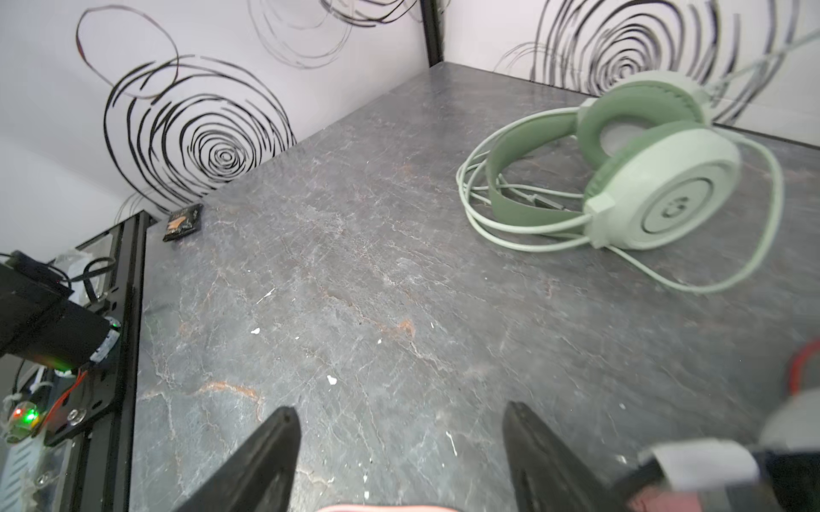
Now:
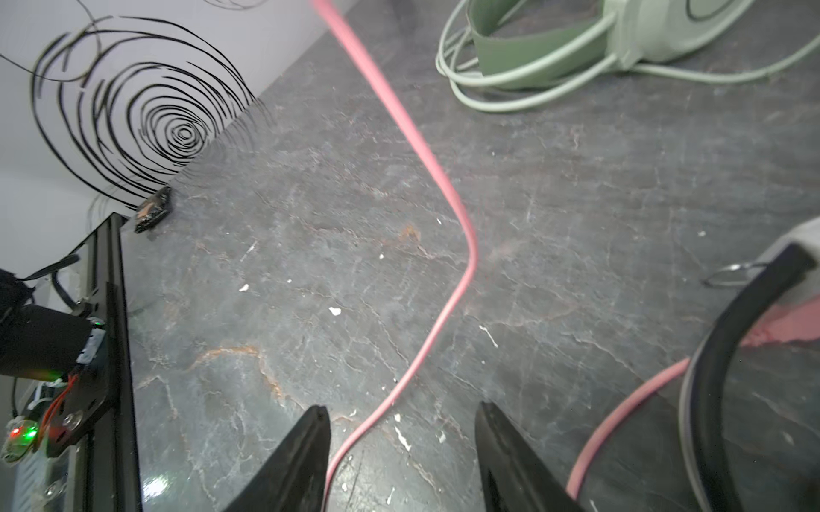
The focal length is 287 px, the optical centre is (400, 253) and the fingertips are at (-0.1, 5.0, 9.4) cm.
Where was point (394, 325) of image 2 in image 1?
[378, 410]
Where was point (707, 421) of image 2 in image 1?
out of view
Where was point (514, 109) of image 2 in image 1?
[510, 247]
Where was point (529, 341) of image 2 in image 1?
[481, 458]
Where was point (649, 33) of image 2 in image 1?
[614, 231]
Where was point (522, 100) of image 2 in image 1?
[517, 244]
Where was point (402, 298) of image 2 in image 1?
[389, 386]
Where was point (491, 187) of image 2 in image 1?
[478, 309]
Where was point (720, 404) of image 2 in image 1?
out of view
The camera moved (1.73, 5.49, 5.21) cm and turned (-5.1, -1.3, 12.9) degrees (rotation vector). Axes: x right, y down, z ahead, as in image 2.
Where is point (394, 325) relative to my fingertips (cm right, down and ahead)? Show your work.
Match in image 1: (378, 410)
Lens distortion: small, but non-square pixels can throw off triangulation
Depth ≈ 19.8 cm
Right of the camera ≈ -0.4 cm
Down from the camera ≈ 4.7 cm
Offset = (right, down, depth) - fingertips = (-0.4, 4.7, 19.8) - (-0.1, 5.0, 9.4) = (-0.3, -0.3, 10.4) cm
Would the fingertips close on that exact spot? no
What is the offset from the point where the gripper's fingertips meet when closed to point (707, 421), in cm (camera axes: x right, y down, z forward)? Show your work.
Match in image 1: out of view, so can't triangulate
Depth ≈ 9.5 cm
Right of the camera ≈ 10.2 cm
Down from the camera ≈ 5.2 cm
Offset = (right, down, depth) - fingertips = (10.2, 5.2, 9.5) - (-0.1, 5.0, 9.4) = (10.3, 0.2, 0.1) cm
Would the fingertips close on that exact spot? no
